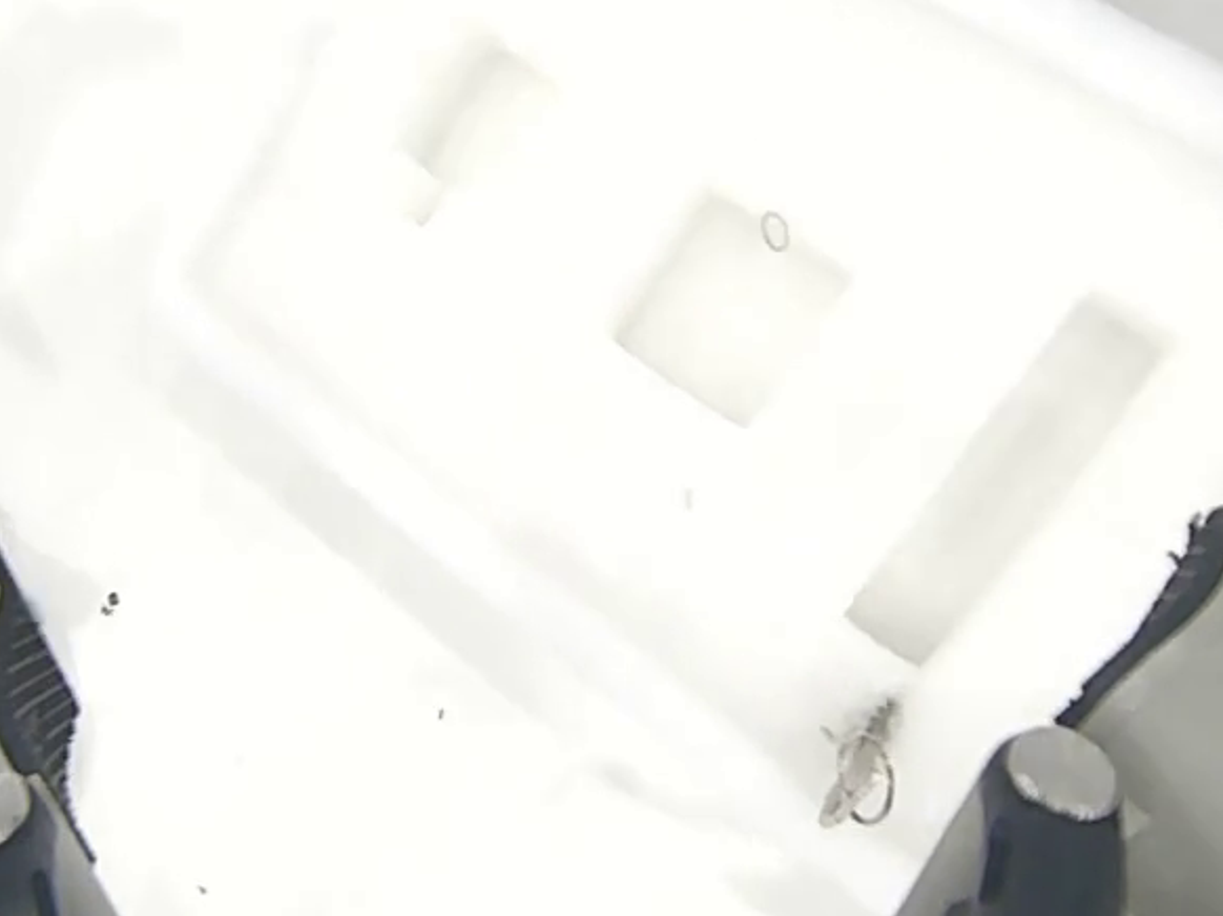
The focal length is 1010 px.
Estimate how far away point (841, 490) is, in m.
0.252
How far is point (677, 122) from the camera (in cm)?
27.1
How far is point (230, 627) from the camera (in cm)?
34.5
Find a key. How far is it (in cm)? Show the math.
Position in the image: (864, 765)
Opposite edges: (852, 822), (891, 695)
Span in pixels = sqrt((891 - 852)**2 + (822 - 695)**2) = 133 px
True span ~ 3.3 cm
Depth = focal length * true span / span in pixels = 1010 * 3.3 / 133 = 25.1 cm
